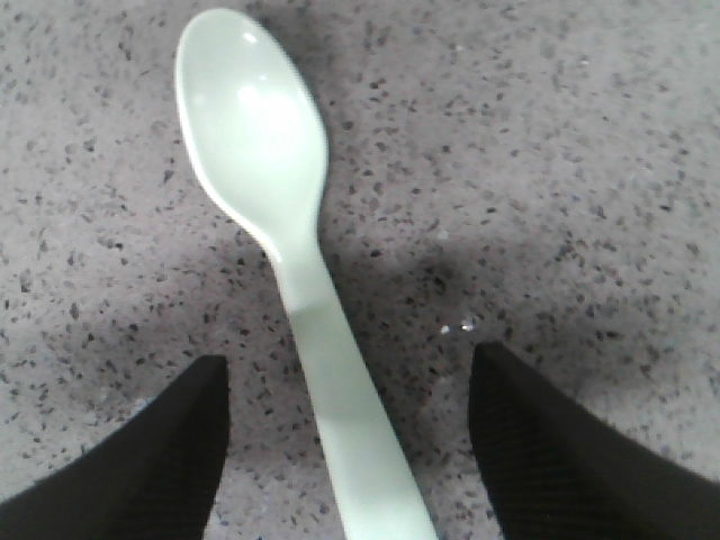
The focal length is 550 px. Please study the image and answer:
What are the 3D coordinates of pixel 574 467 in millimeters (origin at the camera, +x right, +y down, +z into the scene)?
(30, 30, 75)

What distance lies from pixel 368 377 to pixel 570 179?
0.08m

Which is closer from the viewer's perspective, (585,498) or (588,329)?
(585,498)

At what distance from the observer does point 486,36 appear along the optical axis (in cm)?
15.3

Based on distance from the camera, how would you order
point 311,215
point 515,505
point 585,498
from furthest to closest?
point 311,215, point 515,505, point 585,498

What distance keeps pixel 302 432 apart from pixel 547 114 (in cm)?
11.0

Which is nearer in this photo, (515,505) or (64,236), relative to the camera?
(515,505)

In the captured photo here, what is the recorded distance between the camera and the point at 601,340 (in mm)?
155

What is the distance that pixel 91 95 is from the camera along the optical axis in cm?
15.1

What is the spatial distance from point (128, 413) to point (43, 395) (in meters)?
0.02

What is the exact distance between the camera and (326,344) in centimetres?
14.5

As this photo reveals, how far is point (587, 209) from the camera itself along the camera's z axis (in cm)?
15.4

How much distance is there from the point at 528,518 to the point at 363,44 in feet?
0.39

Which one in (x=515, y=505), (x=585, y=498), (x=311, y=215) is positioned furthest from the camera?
(x=311, y=215)

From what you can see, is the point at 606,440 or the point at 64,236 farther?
the point at 64,236

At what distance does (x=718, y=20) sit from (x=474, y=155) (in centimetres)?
7.7

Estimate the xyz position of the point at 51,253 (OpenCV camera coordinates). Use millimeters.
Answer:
(-80, 2, 151)

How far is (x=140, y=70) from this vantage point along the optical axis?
0.15 m

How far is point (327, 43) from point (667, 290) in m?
0.12

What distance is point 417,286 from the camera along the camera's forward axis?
0.15 metres

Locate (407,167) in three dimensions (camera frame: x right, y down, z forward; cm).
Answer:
(1.7, -2.2, 15.3)

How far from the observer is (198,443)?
0.10 m

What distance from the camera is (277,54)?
5.55 inches
